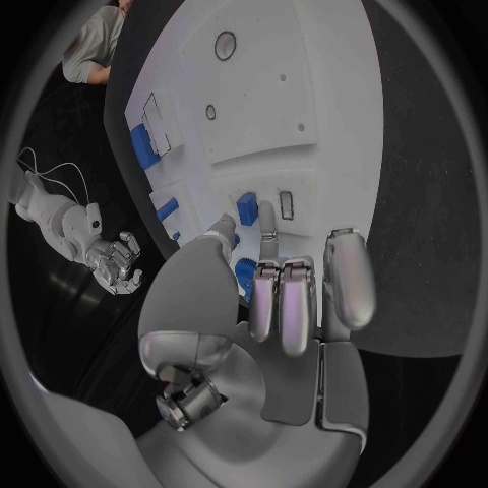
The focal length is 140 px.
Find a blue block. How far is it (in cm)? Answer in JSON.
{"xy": [247, 210], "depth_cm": 12.1}
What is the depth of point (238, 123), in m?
0.096
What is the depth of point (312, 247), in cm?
12.6
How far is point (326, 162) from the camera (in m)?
0.085
